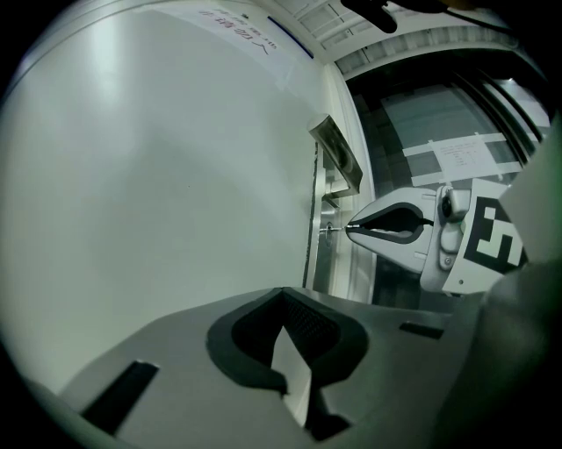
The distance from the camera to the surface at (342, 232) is 22.7cm.
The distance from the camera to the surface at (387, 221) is 14.3cm.
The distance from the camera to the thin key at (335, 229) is 21.1cm.
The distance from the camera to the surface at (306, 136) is 20.0cm.
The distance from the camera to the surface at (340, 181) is 18.9cm.
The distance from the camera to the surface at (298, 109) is 19.2cm.
